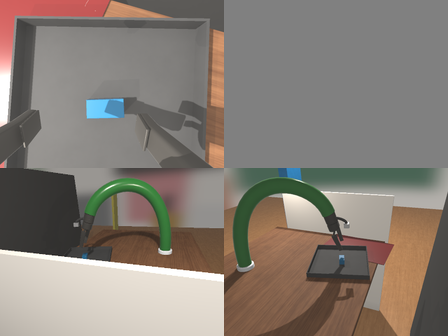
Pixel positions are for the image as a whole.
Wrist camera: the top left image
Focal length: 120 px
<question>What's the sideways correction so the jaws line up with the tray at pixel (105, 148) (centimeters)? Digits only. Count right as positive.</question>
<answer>1.9</answer>
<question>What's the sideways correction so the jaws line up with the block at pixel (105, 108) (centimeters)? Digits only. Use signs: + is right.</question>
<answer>1.8</answer>
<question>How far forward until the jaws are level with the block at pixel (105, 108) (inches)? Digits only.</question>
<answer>2.7</answer>
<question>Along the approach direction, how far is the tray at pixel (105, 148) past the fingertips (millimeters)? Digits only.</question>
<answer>70</answer>
